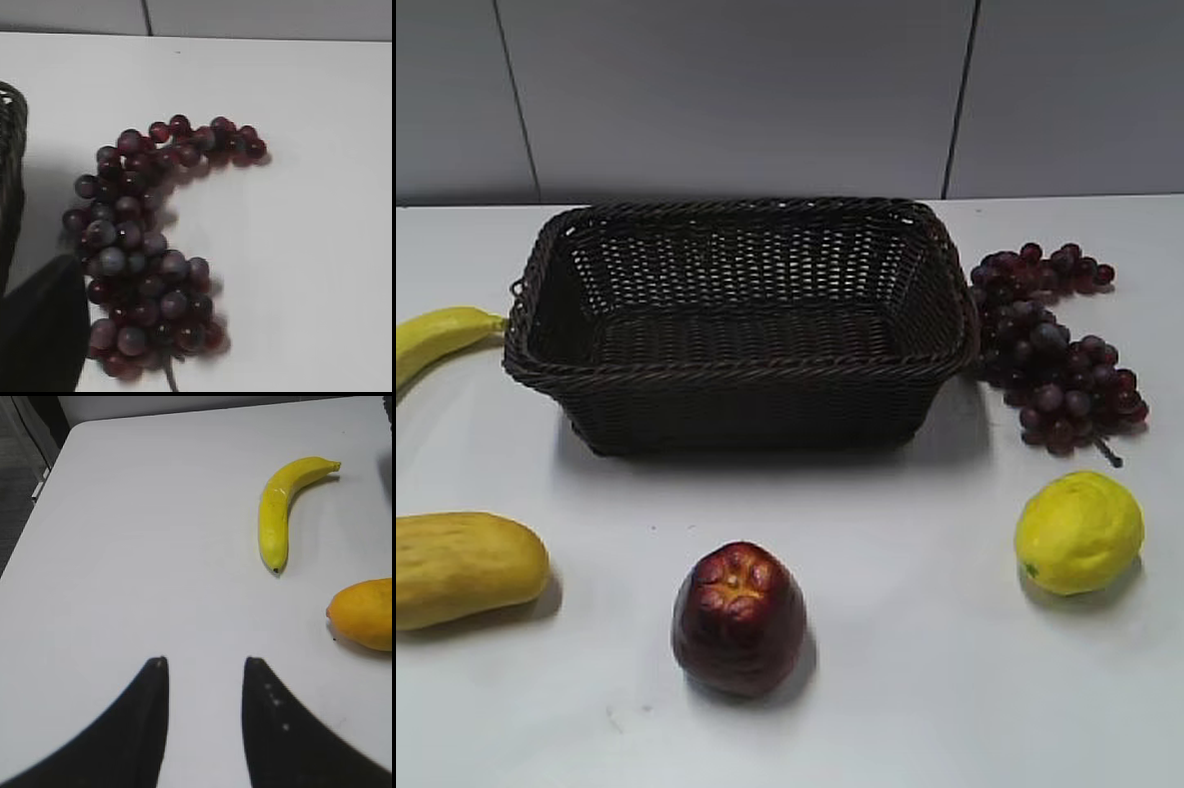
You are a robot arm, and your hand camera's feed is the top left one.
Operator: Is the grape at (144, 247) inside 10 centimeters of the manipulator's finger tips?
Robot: no
